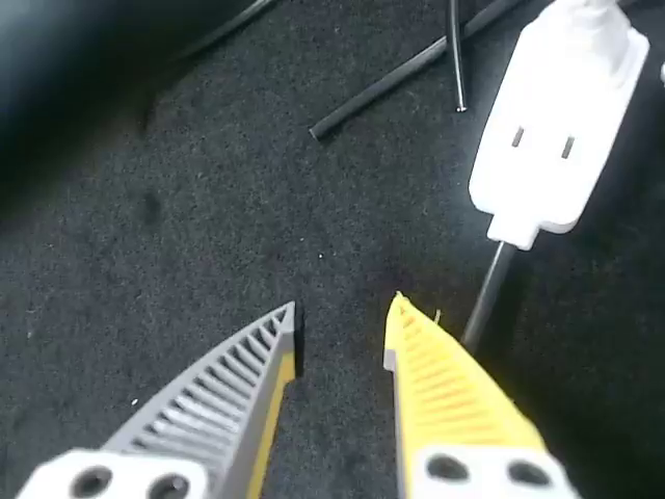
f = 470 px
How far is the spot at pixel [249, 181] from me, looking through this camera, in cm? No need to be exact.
17 cm

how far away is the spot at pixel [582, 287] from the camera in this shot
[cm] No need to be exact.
13 cm

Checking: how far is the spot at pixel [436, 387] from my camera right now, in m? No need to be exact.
0.09 m

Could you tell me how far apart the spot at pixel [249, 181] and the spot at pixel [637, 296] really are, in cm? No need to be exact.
13 cm

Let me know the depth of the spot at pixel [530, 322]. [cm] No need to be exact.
13 cm

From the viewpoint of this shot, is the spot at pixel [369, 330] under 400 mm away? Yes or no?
yes

